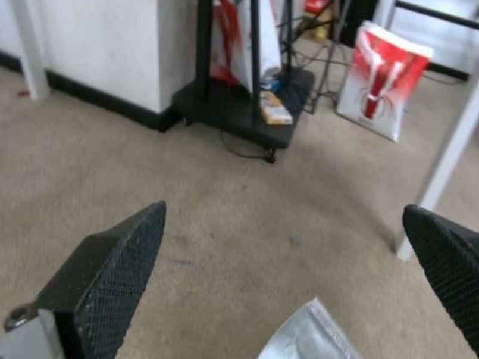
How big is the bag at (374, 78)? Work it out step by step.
Physical size ≈ 26.8 cm
Endpoints: (349, 68), (410, 93)
Size in the image = √((410 - 349)² + (93 - 68)²) = 66 px
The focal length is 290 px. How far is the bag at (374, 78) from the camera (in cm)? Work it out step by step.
Depth = focal length × physical size / size in the image = 290 × 26.8 / 66 = 117.8 cm
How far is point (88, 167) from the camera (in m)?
0.796
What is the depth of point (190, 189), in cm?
82.0
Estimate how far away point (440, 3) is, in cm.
232.4
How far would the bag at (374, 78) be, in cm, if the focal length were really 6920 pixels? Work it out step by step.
Depth = focal length × physical size / size in the image = 6920 × 26.8 / 66 = 2809.9 cm
